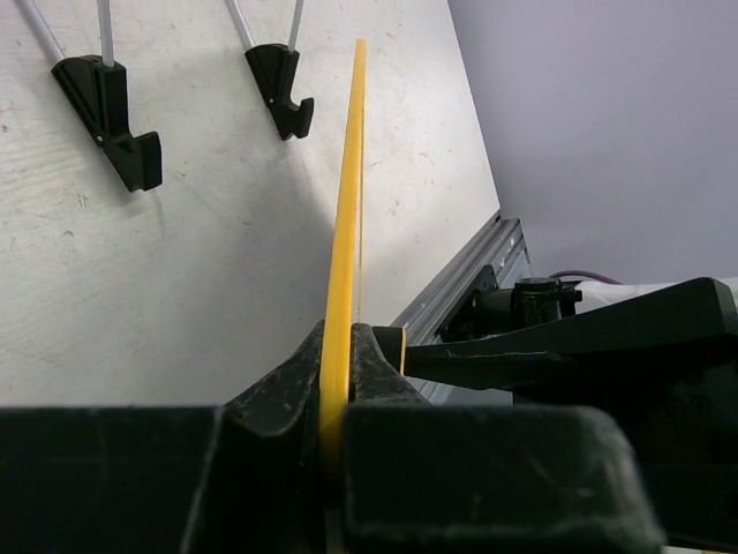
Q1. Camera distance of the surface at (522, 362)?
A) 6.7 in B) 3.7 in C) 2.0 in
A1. A

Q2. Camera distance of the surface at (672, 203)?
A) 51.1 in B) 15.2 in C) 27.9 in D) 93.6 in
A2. C

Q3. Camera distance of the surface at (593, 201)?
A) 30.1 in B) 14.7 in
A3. A

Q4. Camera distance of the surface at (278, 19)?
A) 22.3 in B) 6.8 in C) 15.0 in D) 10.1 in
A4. C

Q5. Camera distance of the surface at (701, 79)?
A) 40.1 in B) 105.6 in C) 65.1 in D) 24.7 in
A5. D

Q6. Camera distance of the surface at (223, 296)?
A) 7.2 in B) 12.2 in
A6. B

